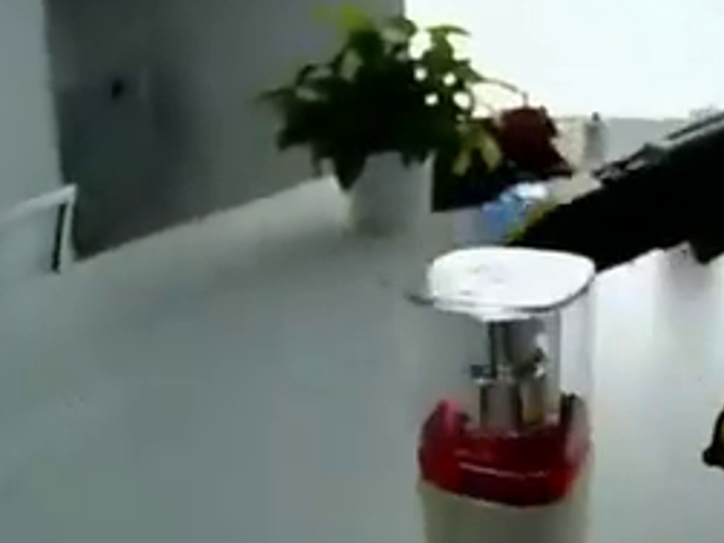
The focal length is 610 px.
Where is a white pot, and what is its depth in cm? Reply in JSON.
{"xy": [392, 196], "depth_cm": 88.7}
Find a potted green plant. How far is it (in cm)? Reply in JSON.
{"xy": [392, 99], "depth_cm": 85.0}
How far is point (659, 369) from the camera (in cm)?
44.7
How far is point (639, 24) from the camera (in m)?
1.835
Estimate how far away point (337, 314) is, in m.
0.608
